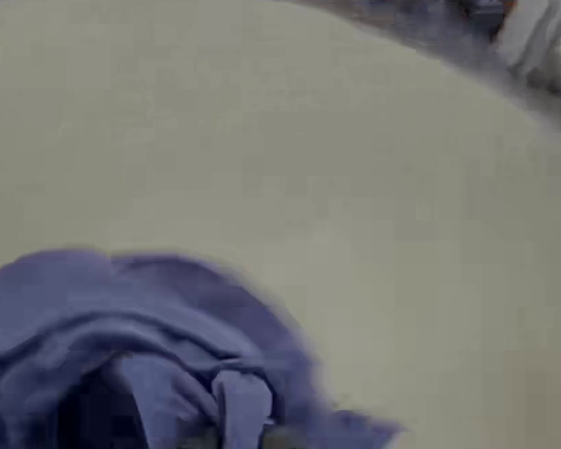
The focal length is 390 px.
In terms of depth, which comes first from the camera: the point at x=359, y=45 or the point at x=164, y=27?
point at x=164, y=27

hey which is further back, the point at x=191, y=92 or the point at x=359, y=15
point at x=359, y=15

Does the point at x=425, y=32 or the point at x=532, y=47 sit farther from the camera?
point at x=532, y=47

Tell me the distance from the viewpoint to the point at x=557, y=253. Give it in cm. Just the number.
50.8

